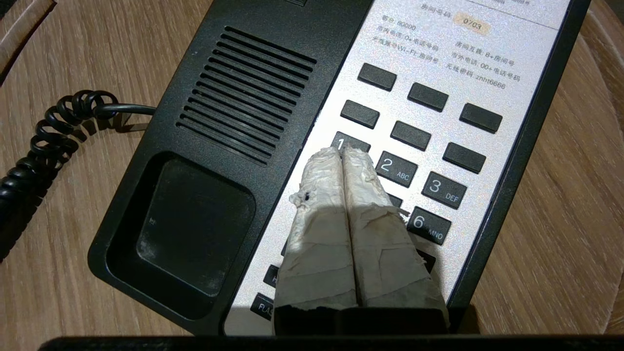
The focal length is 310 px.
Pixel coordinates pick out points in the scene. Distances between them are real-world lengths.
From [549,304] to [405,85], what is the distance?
0.13 m

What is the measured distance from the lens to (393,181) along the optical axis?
0.402 ft

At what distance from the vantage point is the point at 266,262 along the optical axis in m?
0.13

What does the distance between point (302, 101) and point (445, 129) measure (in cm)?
5.8

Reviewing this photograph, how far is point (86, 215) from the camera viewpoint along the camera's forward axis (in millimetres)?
180

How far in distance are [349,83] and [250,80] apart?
0.04m

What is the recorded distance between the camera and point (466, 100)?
0.407ft

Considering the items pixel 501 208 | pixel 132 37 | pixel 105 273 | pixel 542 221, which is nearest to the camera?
pixel 501 208

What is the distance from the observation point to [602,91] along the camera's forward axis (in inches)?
7.09

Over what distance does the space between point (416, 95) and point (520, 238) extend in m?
0.10

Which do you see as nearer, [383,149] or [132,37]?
[383,149]

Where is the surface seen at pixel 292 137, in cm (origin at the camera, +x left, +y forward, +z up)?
(0.8, 13.0, 1.6)

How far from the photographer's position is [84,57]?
204 mm

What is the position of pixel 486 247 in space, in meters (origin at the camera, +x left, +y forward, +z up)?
(-0.063, 0.115, -0.026)

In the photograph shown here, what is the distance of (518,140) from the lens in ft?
0.39

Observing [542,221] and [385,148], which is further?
[542,221]

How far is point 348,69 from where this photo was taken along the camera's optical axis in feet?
0.43

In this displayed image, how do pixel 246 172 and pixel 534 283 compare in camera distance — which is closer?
pixel 246 172

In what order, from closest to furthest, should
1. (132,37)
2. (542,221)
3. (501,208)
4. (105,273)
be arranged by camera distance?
1. (501,208)
2. (105,273)
3. (542,221)
4. (132,37)

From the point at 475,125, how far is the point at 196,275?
5.19 inches

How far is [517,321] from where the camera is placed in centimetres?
15.1

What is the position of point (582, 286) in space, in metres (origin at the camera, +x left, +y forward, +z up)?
(-0.130, 0.153, -0.053)
